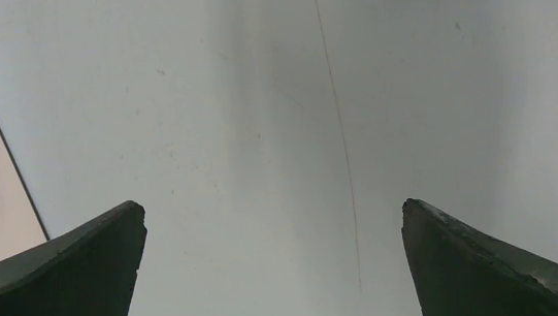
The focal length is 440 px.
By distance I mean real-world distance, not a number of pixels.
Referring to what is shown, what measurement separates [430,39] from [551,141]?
71 millimetres

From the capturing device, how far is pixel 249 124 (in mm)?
272

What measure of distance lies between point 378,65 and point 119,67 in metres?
0.19

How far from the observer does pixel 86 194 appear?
1.199 ft

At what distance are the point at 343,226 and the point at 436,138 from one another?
0.07m

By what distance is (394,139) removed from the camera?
23.1 centimetres

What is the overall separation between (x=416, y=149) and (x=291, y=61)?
0.273ft

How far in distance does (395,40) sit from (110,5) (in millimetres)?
201

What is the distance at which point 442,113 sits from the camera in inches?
8.52

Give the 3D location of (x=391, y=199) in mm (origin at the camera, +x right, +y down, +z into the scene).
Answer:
(60, 22, 239)

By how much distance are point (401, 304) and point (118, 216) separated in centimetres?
18.2

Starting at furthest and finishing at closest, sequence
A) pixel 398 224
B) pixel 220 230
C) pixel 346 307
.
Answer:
pixel 220 230, pixel 346 307, pixel 398 224

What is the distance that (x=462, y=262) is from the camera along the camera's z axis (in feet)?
0.34

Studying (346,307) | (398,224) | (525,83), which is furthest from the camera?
(346,307)

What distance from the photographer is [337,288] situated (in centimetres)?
26.8

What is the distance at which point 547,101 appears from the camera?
0.19 m

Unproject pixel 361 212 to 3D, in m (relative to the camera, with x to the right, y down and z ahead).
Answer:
(0.046, 0.030, 0.249)

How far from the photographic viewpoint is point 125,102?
0.32m

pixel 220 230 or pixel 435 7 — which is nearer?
pixel 435 7

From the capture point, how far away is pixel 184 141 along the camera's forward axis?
30.1cm

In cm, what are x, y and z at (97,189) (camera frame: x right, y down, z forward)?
(-14.7, 2.6, 35.7)

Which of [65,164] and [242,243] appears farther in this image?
[65,164]

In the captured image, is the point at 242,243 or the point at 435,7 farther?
the point at 242,243
